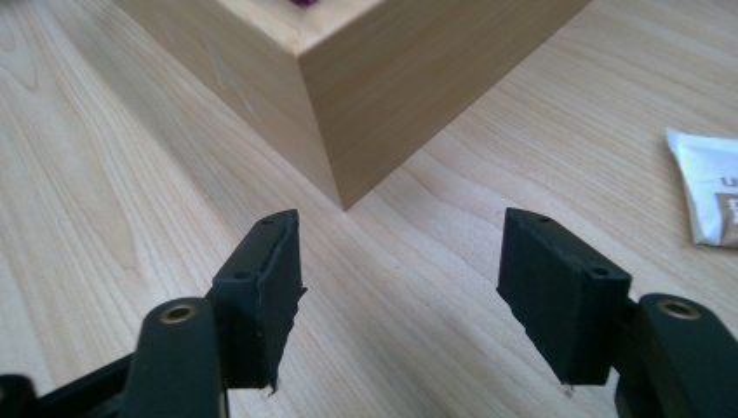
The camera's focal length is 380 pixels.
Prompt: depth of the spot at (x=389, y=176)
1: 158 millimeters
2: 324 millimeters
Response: 1: 158 millimeters

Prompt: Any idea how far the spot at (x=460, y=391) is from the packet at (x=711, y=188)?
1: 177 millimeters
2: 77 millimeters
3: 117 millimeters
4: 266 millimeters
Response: 3: 117 millimeters

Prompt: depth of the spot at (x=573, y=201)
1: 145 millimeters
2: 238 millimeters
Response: 1: 145 millimeters

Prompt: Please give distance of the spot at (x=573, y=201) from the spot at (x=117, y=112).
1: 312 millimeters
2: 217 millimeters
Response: 2: 217 millimeters

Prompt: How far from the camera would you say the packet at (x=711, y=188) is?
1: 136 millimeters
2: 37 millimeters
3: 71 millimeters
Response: 1: 136 millimeters

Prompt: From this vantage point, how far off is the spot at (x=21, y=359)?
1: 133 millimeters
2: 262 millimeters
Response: 1: 133 millimeters

